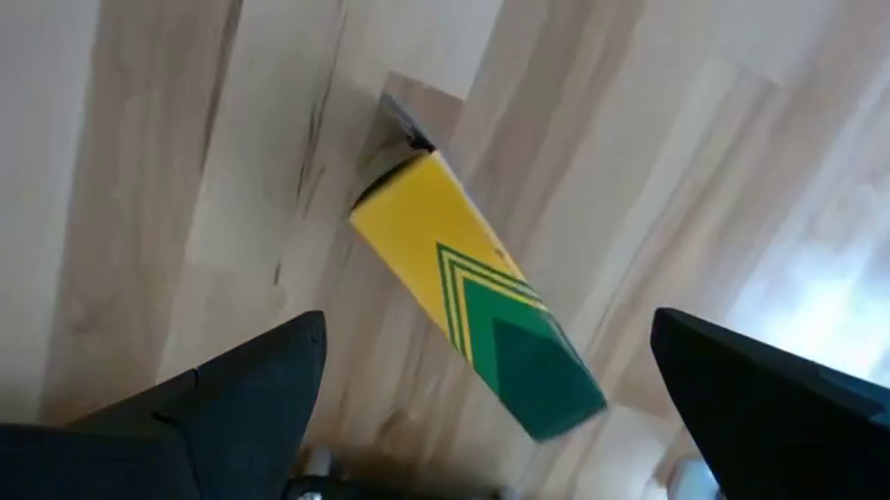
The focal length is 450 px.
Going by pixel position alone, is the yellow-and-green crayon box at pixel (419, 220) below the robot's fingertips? no
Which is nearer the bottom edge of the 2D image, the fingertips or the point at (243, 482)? the point at (243, 482)
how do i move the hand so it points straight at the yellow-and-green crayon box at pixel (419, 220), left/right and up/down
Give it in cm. 1.9 left; 2.1 up
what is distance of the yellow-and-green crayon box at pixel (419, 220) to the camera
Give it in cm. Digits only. 11.9
